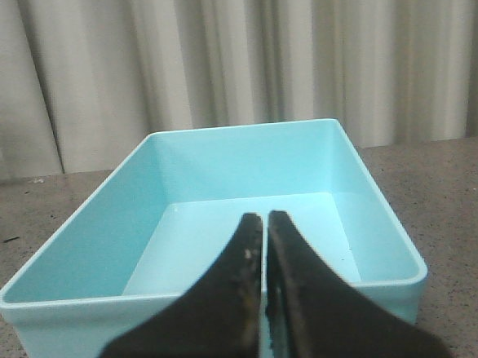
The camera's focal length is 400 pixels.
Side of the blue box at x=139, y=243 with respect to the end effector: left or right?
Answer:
left
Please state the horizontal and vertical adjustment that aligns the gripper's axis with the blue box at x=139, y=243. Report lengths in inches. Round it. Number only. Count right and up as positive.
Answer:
-5, -7
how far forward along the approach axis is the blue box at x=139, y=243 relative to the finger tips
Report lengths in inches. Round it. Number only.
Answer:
10
